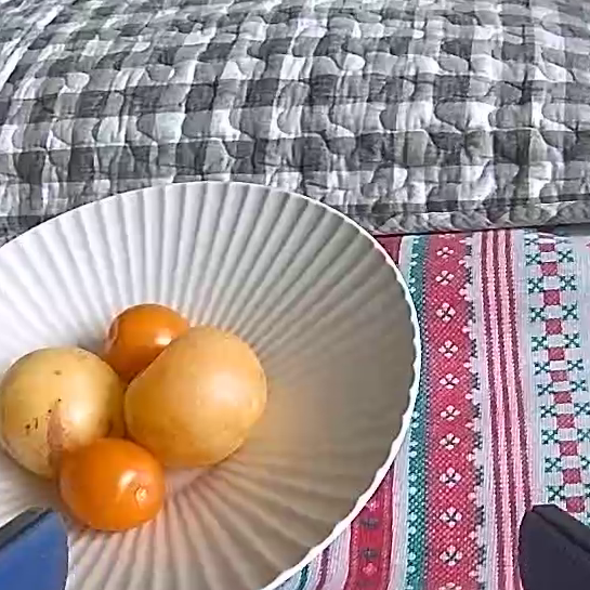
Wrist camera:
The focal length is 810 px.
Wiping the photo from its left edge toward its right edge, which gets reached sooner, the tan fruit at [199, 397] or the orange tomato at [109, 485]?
the orange tomato
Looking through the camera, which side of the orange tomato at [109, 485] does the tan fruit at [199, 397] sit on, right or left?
right
